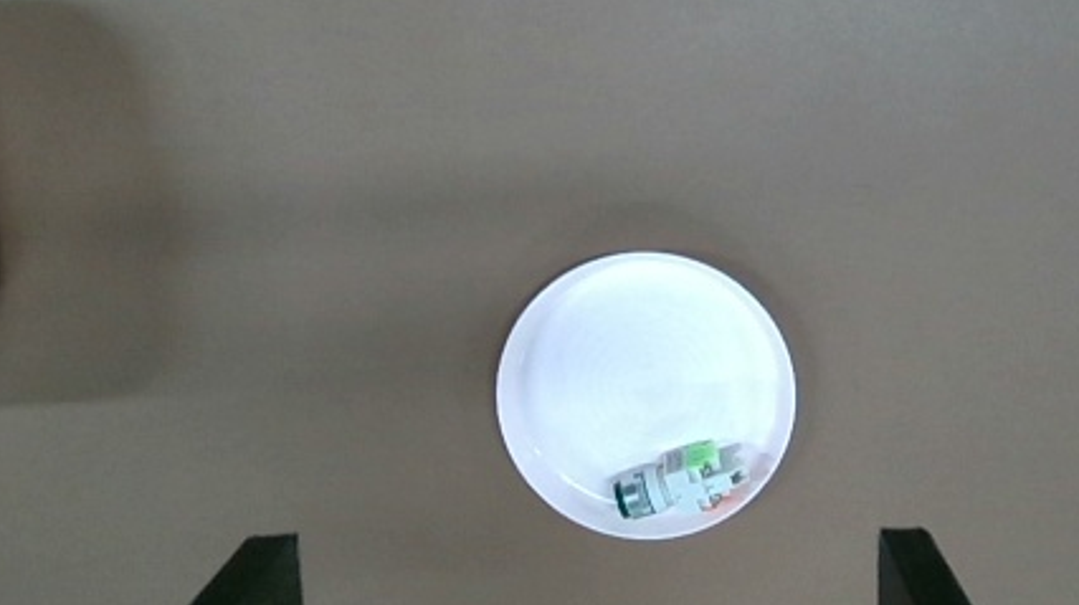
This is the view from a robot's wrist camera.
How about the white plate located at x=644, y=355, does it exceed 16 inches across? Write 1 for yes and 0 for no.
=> 0
